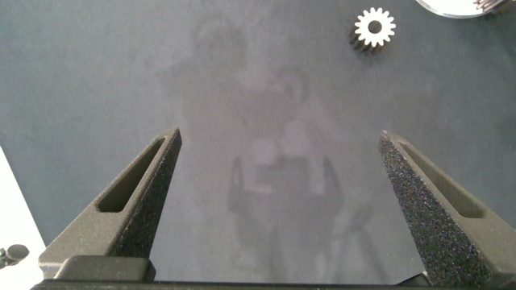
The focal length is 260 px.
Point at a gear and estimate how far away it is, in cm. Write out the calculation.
Pixel: (373, 27)
Endpoints: (356, 23), (389, 38)
Size in pixels = sqrt((389 - 356)^2 + (38 - 23)^2) = 36 px
Physical size ≈ 4.0 cm
Distance = focal length * physical size / size in pixels = 260 * 4.0 / 36 = 28.9 cm
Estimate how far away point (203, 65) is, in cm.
31.8
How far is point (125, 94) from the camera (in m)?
0.325
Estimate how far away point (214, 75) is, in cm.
31.7
